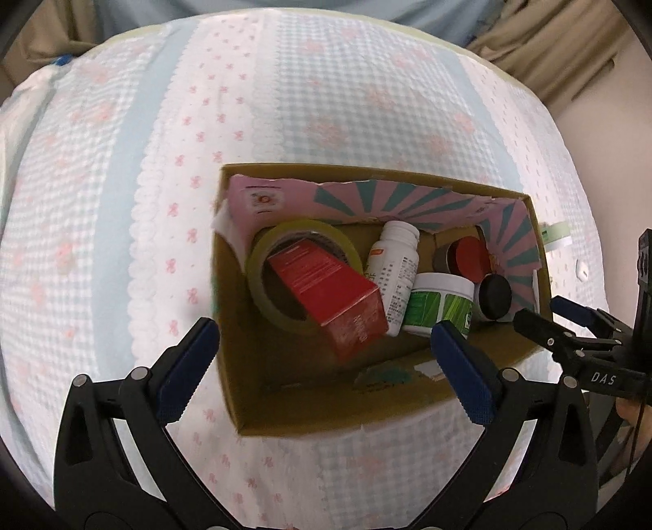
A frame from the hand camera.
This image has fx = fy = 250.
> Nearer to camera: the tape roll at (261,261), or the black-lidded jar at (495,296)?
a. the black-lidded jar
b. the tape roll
b
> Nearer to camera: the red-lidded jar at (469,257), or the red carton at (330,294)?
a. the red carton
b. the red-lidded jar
a
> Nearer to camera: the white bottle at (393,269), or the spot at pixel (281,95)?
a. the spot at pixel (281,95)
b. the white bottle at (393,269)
b
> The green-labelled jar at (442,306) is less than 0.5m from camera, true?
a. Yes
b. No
a
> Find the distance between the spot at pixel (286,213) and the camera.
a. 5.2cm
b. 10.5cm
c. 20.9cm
c
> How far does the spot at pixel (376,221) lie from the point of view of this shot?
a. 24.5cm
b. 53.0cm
a
